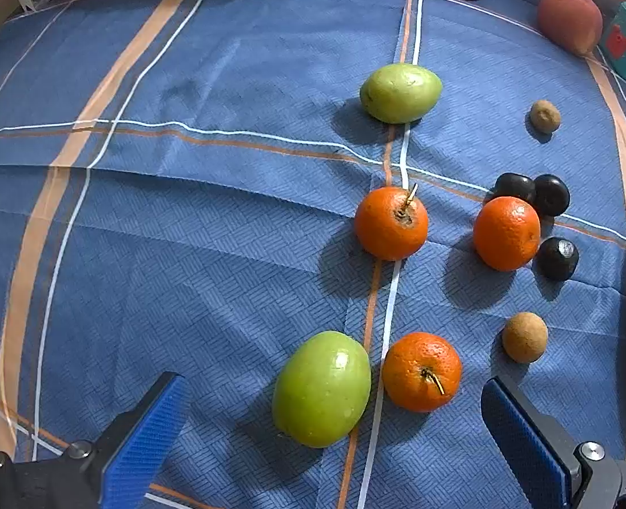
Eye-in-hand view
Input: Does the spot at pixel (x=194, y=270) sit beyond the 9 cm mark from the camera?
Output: yep
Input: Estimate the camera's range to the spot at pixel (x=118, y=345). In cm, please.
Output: It's roughly 15.3 cm from the lens.
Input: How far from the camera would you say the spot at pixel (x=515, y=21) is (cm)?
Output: 22.8 cm.
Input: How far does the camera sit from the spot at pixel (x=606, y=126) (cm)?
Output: Looks like 19.5 cm.
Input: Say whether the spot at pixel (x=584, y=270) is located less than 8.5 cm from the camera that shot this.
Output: nope
